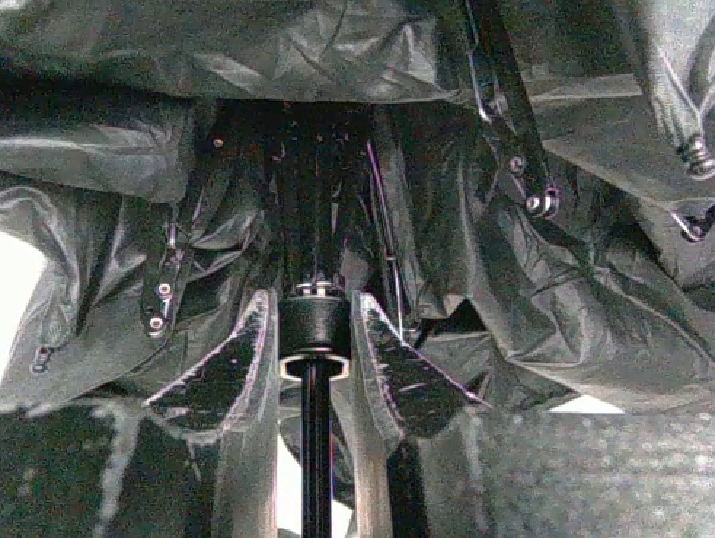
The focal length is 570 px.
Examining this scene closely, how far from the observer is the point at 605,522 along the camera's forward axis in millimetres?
32

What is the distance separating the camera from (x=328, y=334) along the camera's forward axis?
12.7cm

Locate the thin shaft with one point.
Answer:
[315, 473]

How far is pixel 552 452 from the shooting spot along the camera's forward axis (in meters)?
0.035

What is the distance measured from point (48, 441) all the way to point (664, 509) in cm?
3.6

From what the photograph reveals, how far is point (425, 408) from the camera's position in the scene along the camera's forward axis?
0.078 m

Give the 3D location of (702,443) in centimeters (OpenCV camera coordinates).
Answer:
(2.0, 1.0, 3.5)

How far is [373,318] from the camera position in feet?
0.403

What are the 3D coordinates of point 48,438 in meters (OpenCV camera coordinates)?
(-0.019, 0.010, 0.034)

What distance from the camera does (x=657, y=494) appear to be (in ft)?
0.108

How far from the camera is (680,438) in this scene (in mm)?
35

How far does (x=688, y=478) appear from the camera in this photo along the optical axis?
34mm
